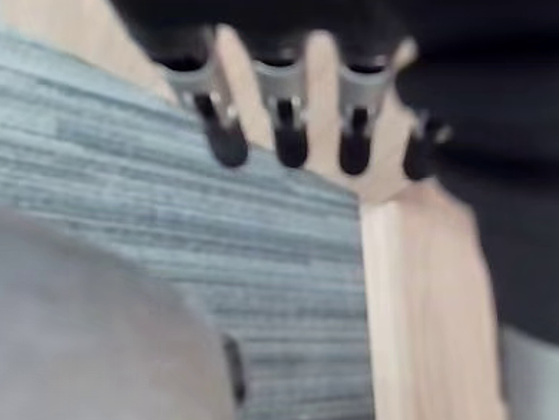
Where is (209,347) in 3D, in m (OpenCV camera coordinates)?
(-0.013, 0.026, 0.083)

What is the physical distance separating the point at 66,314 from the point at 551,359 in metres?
0.067

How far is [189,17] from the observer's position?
0.270 ft

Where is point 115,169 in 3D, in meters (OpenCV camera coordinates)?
(-0.163, -0.039, 0.486)

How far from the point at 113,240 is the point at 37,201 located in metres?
0.069

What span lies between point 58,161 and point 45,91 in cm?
7.4

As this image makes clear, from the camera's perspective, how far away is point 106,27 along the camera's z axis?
401 millimetres

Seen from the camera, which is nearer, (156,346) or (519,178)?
(519,178)

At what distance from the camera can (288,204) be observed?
564mm

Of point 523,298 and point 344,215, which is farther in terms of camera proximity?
point 344,215

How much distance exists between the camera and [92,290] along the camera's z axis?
6.8 centimetres

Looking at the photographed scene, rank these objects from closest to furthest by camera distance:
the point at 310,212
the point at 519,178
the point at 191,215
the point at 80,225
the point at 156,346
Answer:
the point at 519,178
the point at 156,346
the point at 80,225
the point at 191,215
the point at 310,212

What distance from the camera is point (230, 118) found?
16.4cm

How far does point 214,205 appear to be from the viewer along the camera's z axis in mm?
518

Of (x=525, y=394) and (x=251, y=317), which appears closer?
(x=525, y=394)

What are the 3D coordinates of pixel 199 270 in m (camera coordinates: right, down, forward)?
(-0.084, 0.065, 0.483)

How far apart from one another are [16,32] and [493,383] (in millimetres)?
674

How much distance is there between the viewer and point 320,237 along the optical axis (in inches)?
22.32

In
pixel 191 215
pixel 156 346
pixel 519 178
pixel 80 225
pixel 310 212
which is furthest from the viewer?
pixel 310 212

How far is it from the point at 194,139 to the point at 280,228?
0.461 feet

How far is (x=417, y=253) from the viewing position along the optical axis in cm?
55.1

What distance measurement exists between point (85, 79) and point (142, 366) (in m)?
0.502

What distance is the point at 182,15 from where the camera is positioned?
0.082 m
